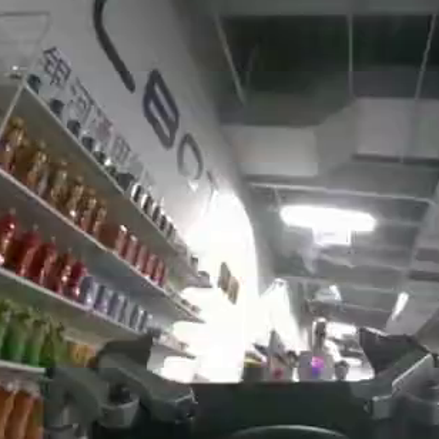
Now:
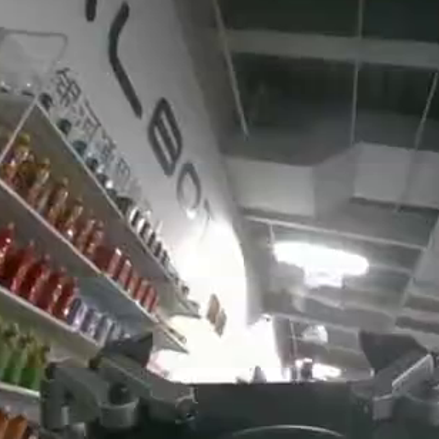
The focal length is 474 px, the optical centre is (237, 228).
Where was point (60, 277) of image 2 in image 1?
[68, 258]
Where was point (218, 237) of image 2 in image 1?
[224, 205]
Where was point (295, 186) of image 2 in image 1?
[297, 148]
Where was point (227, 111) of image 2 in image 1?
[222, 78]
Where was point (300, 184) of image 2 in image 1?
[301, 146]
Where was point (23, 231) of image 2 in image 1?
[25, 216]
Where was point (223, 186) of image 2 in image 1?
[224, 154]
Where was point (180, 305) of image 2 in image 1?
[190, 276]
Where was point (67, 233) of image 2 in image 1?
[70, 214]
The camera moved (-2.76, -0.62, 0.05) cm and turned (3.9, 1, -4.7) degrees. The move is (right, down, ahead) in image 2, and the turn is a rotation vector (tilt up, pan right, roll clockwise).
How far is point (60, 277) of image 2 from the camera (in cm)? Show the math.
In image 1: (68, 258)
Lens distortion: small
Corrected for the turn = (68, 258) rotated by (-3.9, -1, 4.7) degrees = (54, 276)
Shift in x = 54 - 60 = -6 px, too small to triangulate
Depth by eye ~ 224.6 cm
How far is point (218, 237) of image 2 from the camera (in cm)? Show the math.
In image 1: (224, 205)
Lens distortion: small
Corrected for the turn = (224, 205) rotated by (-3.9, -1, 4.7) degrees = (216, 236)
Shift in x = 216 - 218 = -2 px, too small to triangulate
Depth by eye ~ 555.7 cm
